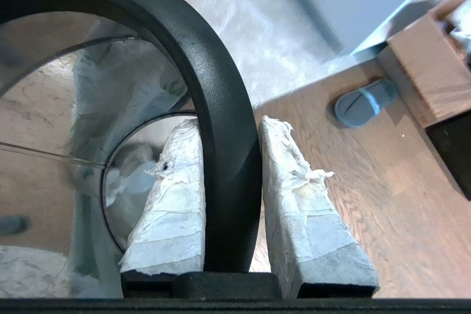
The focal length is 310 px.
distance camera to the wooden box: 91.6 cm
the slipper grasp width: 10.2 cm
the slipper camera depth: 93.7 cm
